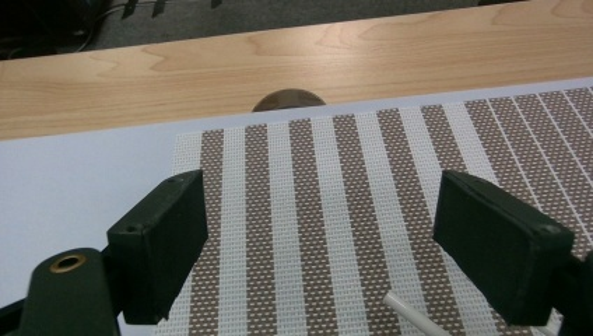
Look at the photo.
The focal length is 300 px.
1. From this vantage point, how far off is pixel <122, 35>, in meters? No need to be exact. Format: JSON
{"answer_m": 1.24}
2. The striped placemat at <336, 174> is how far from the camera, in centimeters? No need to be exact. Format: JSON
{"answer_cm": 14}
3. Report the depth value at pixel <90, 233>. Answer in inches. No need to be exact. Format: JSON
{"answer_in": 5}
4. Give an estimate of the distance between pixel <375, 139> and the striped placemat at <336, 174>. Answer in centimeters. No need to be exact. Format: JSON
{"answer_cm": 3}
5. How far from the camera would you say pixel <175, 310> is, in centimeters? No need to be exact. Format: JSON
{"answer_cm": 12}
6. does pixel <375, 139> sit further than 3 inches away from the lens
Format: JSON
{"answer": true}
